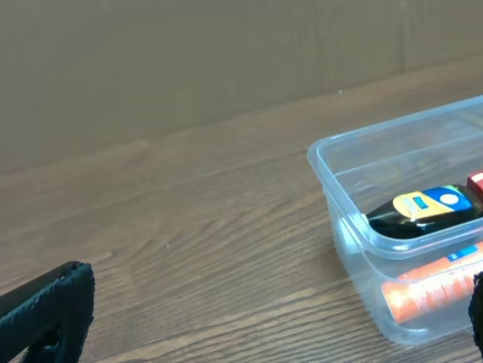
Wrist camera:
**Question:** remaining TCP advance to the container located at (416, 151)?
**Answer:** 225 mm.

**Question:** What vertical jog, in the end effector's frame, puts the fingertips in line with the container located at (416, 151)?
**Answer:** Down: 78 mm.

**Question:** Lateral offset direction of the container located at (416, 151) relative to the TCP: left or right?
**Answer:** Right.

